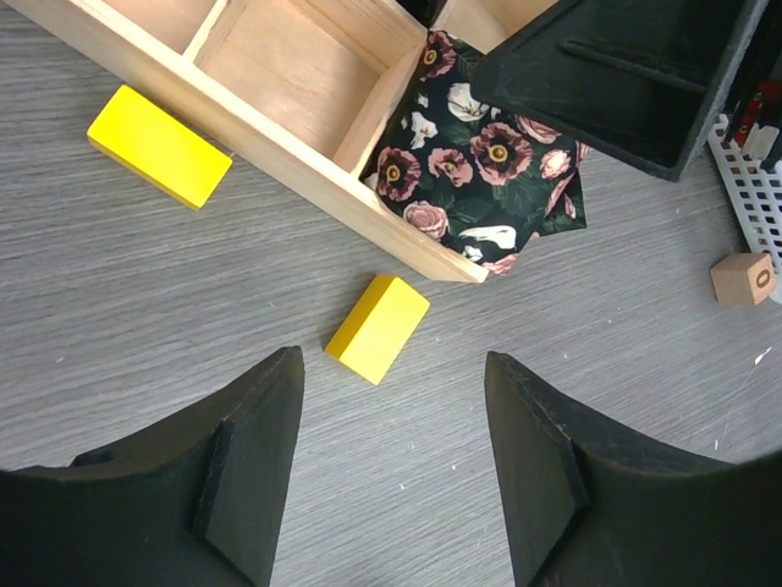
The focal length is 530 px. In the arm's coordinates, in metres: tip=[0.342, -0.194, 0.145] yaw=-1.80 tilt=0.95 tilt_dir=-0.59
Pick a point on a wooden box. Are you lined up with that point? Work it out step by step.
Wooden box: pixel (280, 72)
Where the gripper would land if lowered straight down: (280, 329)
Error right in the picture ≈ -0.002 m
Error up in the picture ≈ 0.125 m
Picture right, in the arm's axes = (cos(yaw), sin(yaw)) = (cos(-1.80), sin(-1.80)) = (-0.227, -0.974)
Picture up, in the arm's axes = (-sin(yaw), cos(yaw)) = (0.974, -0.227)
Move = error right × picture right + error up × picture up = -0.002 × (-0.227, -0.974) + 0.125 × (0.974, -0.227) = (0.122, -0.026) m
Goal = tip + move = (0.342, -0.194) + (0.122, -0.026) = (0.464, -0.220) m
Distance to move = √(0.122² + (-0.026)²) = 0.125 m
Lined up (within 0.02 m)? 0.125 ≥ 0.02, so no
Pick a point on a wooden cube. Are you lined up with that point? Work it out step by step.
Wooden cube: pixel (744, 274)
Where the gripper would land if lowered straight down: (280, 329)
Error right in the picture ≈ 0.335 m
Error up in the picture ≈ 0.032 m
Picture right, in the arm's axes = (cos(yaw), sin(yaw)) = (cos(-1.80), sin(-1.80)) = (-0.227, -0.974)
Picture up, in the arm's axes = (-sin(yaw), cos(yaw)) = (0.974, -0.227)
Move = error right × picture right + error up × picture up = 0.335 × (-0.227, -0.974) + 0.032 × (0.974, -0.227) = (-0.045, -0.334) m
Goal = tip + move = (0.342, -0.194) + (-0.045, -0.334) = (0.297, -0.528) m
Distance to move = √((-0.045)² + (-0.334)²) = 0.337 m
Lined up (within 0.02 m)? 0.337 ≥ 0.02, so no
